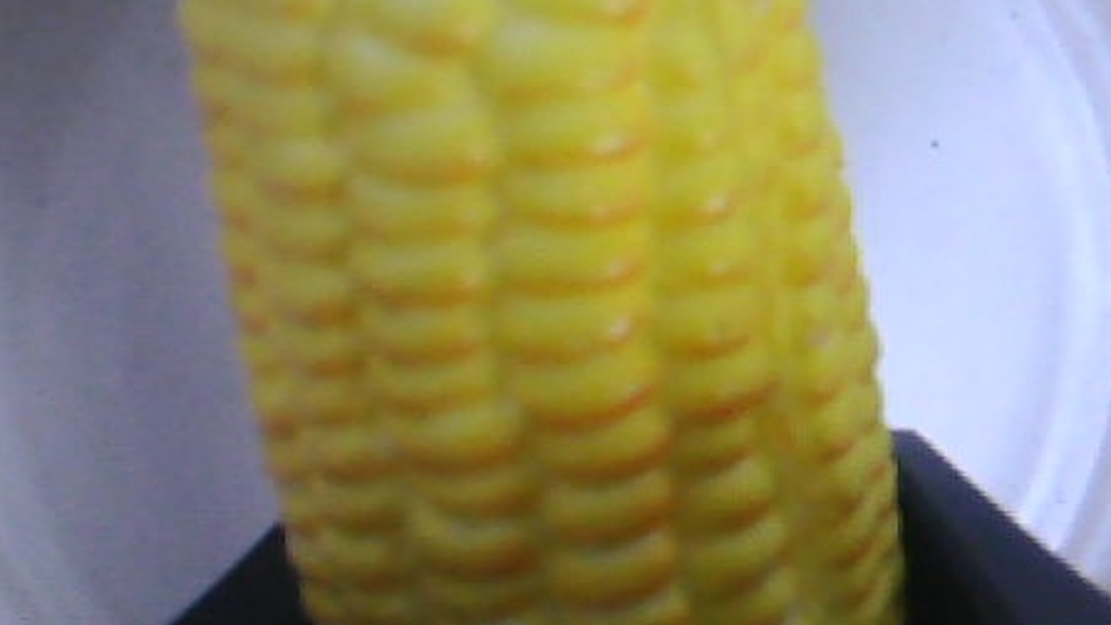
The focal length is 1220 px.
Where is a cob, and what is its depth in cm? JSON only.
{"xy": [546, 291], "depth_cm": 7.5}
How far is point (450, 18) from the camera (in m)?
0.071
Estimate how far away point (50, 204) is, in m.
0.149
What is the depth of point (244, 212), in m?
0.080
